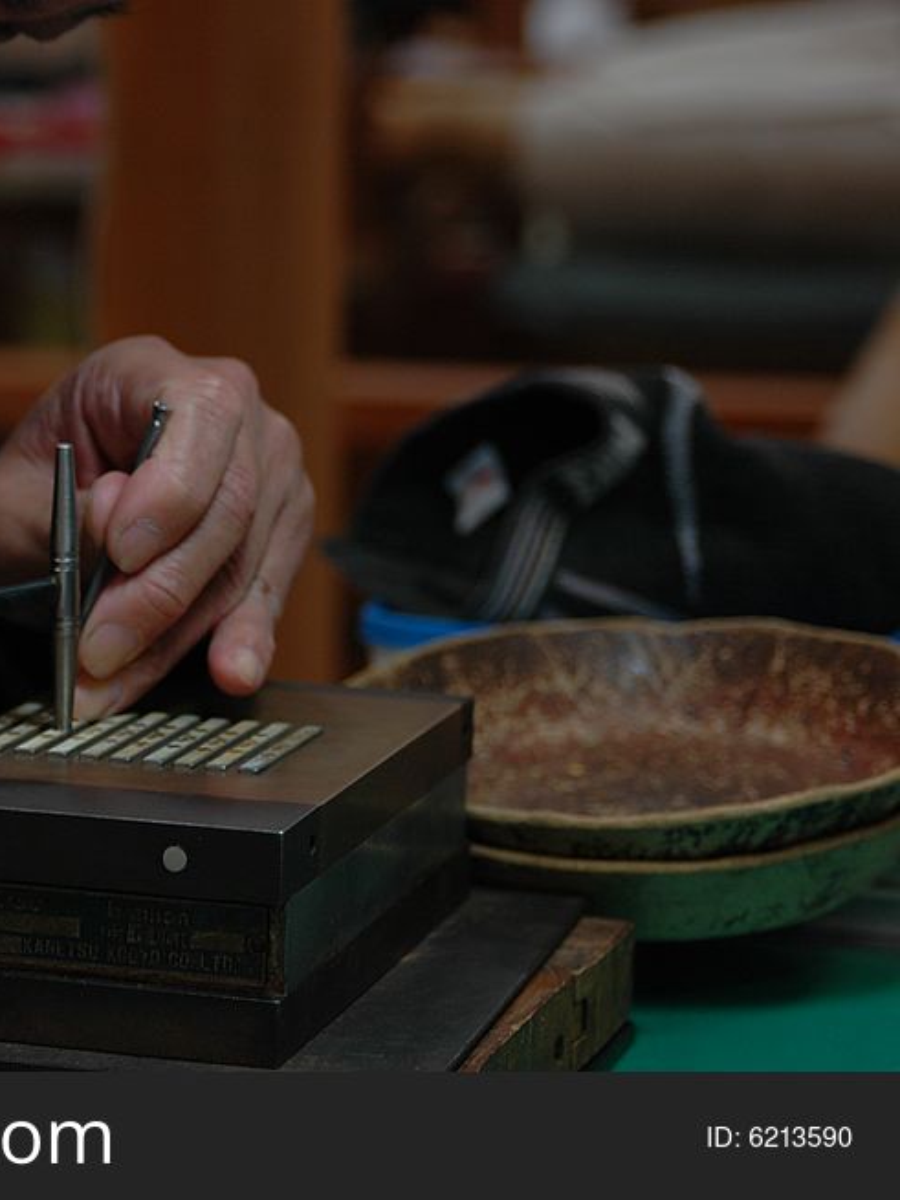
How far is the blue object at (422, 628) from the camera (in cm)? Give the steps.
Edges: (362, 605), (483, 628)
True size ~ 3.8 cm
Size in the image = sqrt((483 - 362)**2 + (628 - 605)**2) = 123 px
Focal length ~ 3890 px
Depth = focal length * true size / size in the image = 3890 * 3.8 / 123 = 120.2 cm
